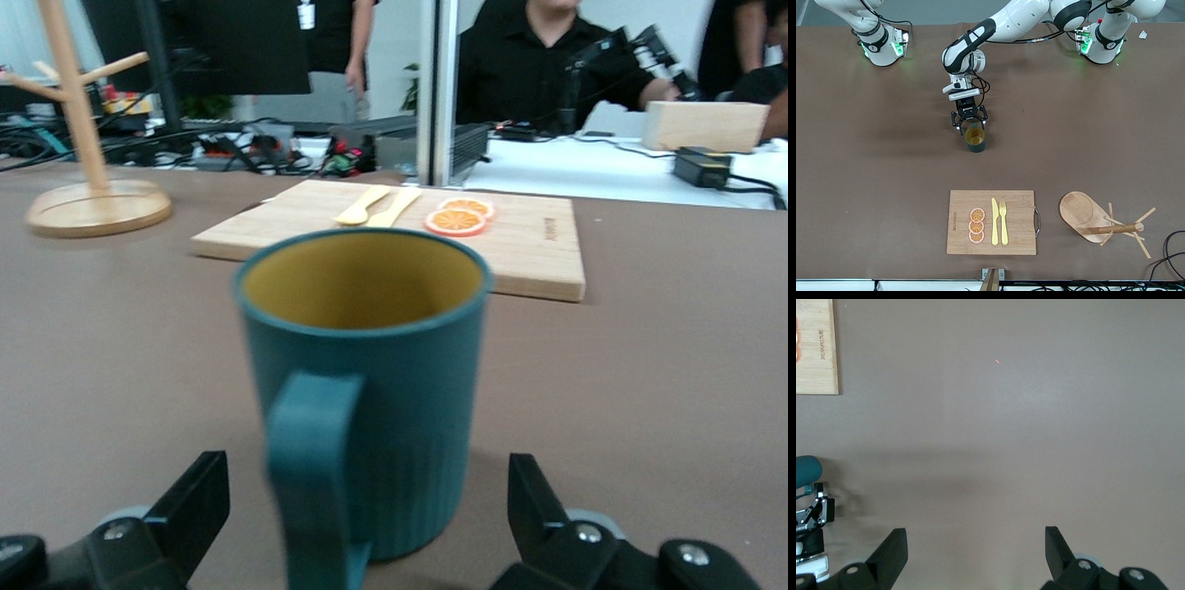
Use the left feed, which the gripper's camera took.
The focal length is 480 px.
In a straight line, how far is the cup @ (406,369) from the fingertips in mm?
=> 58 mm
